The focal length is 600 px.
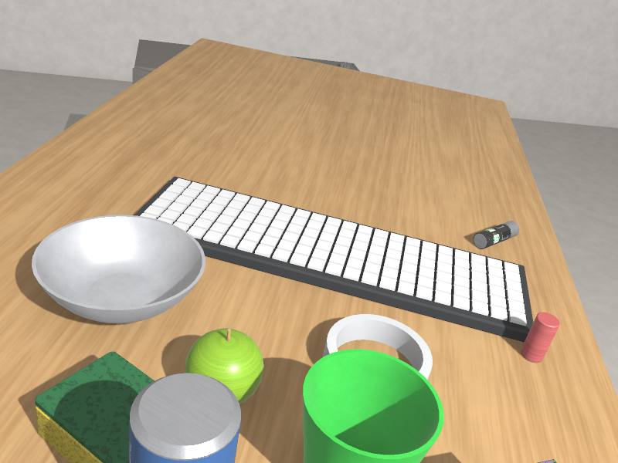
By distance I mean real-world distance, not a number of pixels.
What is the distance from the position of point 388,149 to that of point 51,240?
1.887 ft

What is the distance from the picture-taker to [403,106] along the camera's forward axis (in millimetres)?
1166

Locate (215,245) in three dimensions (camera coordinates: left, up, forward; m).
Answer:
(0.097, -0.014, 0.628)

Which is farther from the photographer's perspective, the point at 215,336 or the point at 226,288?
the point at 226,288

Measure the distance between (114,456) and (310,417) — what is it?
0.408 ft

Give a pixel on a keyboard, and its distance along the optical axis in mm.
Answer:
[349,257], 647 mm

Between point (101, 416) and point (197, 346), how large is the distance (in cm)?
8.3

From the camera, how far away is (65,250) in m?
0.56

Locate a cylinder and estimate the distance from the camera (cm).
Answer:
(540, 337), 55.6 cm

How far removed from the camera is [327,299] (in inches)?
23.75

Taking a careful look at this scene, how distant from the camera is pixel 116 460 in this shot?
369 mm

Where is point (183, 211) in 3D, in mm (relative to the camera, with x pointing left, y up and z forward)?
(141, 23, 674)

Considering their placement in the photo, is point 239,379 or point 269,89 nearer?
point 239,379

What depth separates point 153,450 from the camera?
0.27 m

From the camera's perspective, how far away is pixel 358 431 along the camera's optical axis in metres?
0.45

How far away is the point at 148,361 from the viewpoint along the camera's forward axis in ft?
1.61

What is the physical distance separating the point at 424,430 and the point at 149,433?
197mm

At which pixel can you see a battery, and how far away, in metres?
(496,234), 0.739 metres

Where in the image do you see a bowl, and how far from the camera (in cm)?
(118, 267), 58.4 cm

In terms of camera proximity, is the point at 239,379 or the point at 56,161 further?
the point at 56,161

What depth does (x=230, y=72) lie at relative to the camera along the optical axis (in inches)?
46.11
